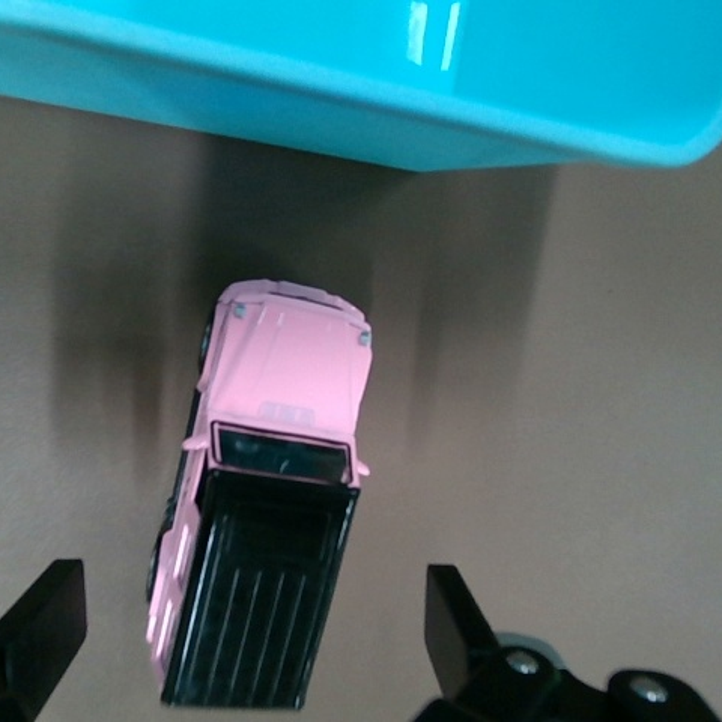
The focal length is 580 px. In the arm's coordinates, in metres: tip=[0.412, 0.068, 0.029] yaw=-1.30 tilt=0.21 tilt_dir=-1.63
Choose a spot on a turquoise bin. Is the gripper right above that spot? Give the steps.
Turquoise bin: pixel (597, 94)
Going straight down, the gripper lands at: (260, 575)
Error right in the image ≈ 0.086 m
Error up in the image ≈ 0.128 m
Image right, in the arm's axes = (cos(yaw), sin(yaw)) = (cos(-1.30), sin(-1.30)) = (0.267, -0.964)
Image up, in the arm's axes = (-sin(yaw), cos(yaw)) = (0.964, 0.267)
Move = error right × image right + error up × image up = 0.086 × (0.267, -0.964) + 0.128 × (0.964, 0.267) = (0.146, -0.049) m
Target = tip + move = (0.412, 0.068) + (0.146, -0.049) = (0.558, 0.019) m
Distance to move = √(0.146² + (-0.049)²) = 0.154 m
Lined up (within 0.02 m)? 0.154 ≥ 0.02, so no
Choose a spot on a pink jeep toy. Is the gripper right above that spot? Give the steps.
Pink jeep toy: pixel (250, 548)
Going straight down, the gripper lands at: (260, 575)
Error right in the image ≈ -0.005 m
Error up in the image ≈ 0.020 m
Image right, in the arm's axes = (cos(yaw), sin(yaw)) = (cos(-1.30), sin(-1.30)) = (0.267, -0.964)
Image up, in the arm's axes = (-sin(yaw), cos(yaw)) = (0.964, 0.267)
Move = error right × image right + error up × image up = -0.005 × (0.267, -0.964) + 0.020 × (0.964, 0.267) = (0.018, 0.010) m
Target = tip + move = (0.412, 0.068) + (0.018, 0.010) = (0.430, 0.078) m
Distance to move = √(0.018² + 0.010²) = 0.021 m
Lined up (within 0.02 m)? 0.021 ≥ 0.02, so no
